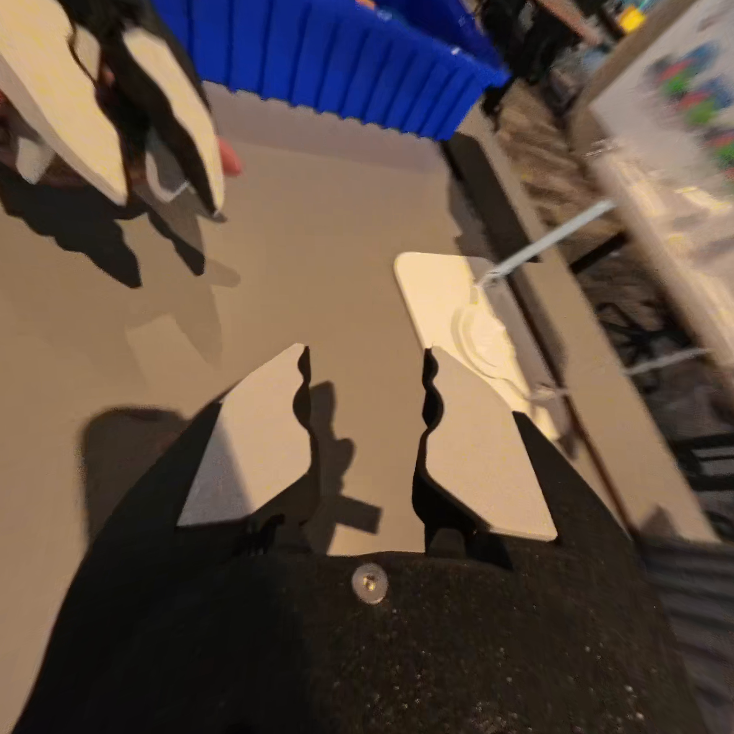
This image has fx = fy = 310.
The z-distance from the camera to pixel <28, 543> is 14 centimetres.
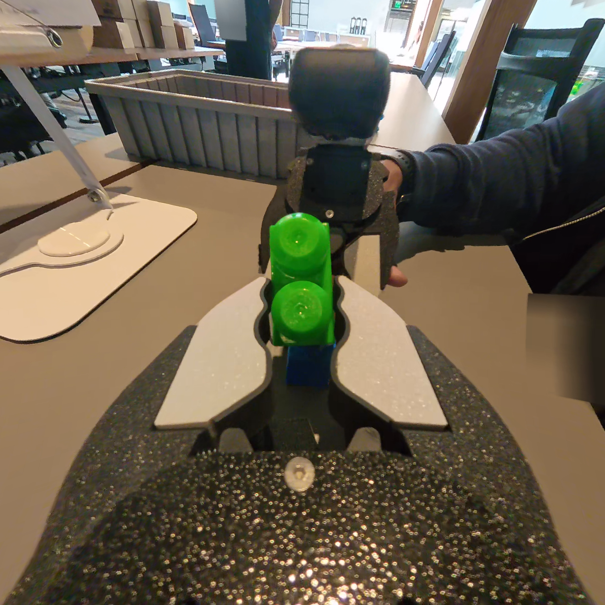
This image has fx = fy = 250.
The z-distance from the camera to pixel <65, 381> is 18 centimetres.
